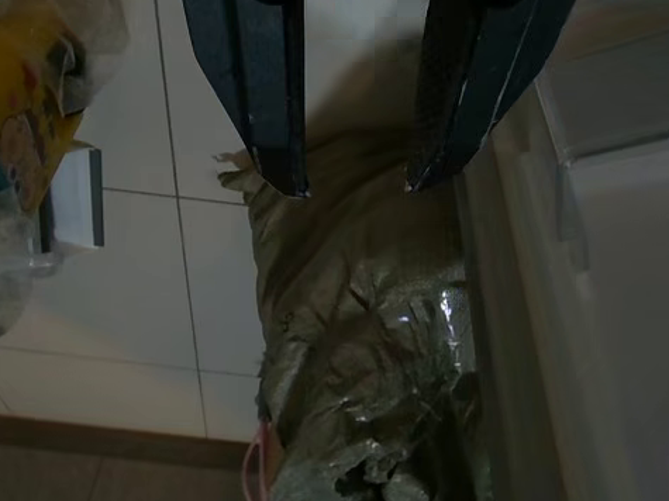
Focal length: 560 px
Q1. how much behind the point at (x=648, y=246) is the point at (x=120, y=218)
A1. 57.4 cm

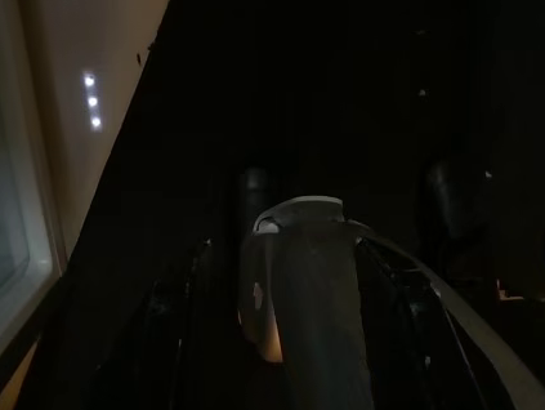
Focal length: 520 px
Q2. how much behind the point at (x=391, y=299) is the point at (x=141, y=94)
A2. 51.4 cm

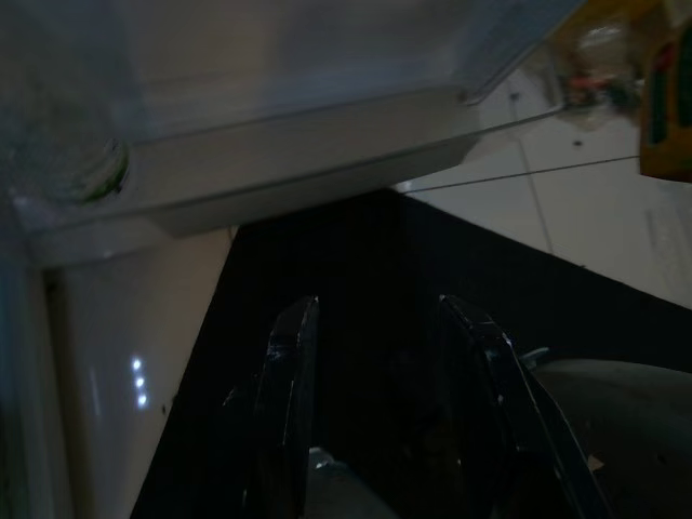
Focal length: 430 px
Q3. how much behind the point at (x=13, y=440) is the point at (x=60, y=293)
A3. 13.6 cm

